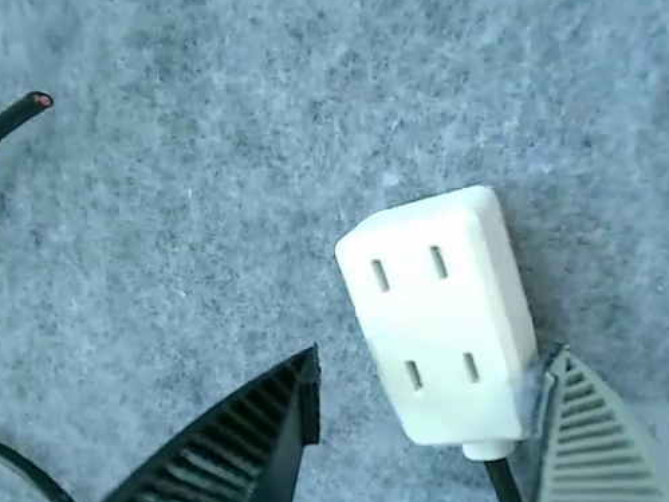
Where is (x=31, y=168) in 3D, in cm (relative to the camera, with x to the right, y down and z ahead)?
(-8.1, -2.2, 16.8)

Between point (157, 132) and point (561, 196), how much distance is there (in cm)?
9.4

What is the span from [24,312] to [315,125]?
0.110 meters

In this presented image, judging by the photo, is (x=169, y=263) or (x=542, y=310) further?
(x=169, y=263)

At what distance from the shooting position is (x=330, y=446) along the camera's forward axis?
0.154 m

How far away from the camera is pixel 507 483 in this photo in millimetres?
131

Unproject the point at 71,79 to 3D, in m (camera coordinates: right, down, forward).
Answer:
(-0.065, -0.042, 0.156)

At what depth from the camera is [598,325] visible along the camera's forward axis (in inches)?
4.79

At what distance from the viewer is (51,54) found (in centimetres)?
15.6

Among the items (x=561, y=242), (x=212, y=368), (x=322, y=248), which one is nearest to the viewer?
(x=561, y=242)

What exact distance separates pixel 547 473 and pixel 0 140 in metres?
0.160

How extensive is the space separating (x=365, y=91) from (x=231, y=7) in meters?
0.036

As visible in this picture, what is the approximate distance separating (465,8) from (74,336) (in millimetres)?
136

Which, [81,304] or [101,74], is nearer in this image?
[101,74]

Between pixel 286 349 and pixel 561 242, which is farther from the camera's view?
pixel 286 349

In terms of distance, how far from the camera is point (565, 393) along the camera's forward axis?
0.104 metres

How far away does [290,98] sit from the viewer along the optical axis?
0.444 ft

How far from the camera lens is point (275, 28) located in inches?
5.24

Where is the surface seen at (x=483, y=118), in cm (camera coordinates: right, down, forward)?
(3.0, -2.6, 12.1)

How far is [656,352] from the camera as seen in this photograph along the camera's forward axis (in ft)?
0.388

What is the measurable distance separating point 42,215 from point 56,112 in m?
0.029

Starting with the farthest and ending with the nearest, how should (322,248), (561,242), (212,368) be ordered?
1. (212,368)
2. (322,248)
3. (561,242)

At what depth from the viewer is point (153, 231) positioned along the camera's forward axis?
0.516ft
